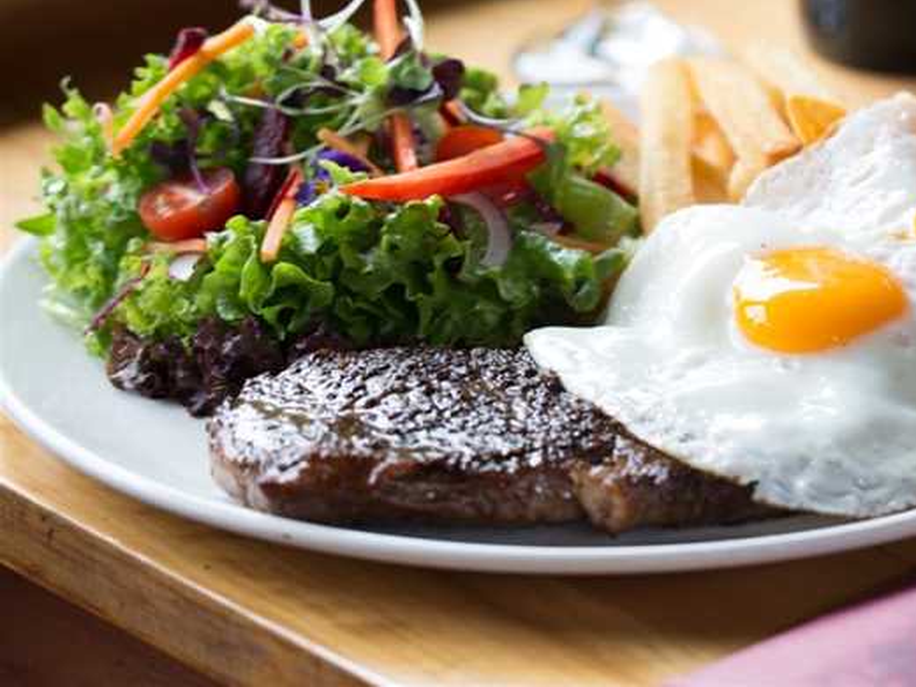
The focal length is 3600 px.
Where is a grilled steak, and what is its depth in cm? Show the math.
Location: (446, 448)
Edges: (214, 421), (768, 511)
Apparent span = sqrt((768 - 214)^2 + (511 - 421)^2) = 561 px
Real span ≈ 12.1 cm
Depth = focal length * real span / apparent span = 3600 * 12.1 / 561 = 77.6 cm
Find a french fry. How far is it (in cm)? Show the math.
Location: (664, 143)
Edges: (650, 229), (668, 60)
Apparent span = sqrt((668 - 650)^2 + (229 - 60)^2) = 170 px
Real span ≈ 4.3 cm
Depth = focal length * real span / apparent span = 3600 * 4.3 / 170 = 91.1 cm
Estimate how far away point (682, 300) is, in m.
0.82
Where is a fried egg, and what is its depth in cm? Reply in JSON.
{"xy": [797, 363], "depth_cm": 79.7}
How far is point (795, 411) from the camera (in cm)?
78.5
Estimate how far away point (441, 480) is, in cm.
77.0
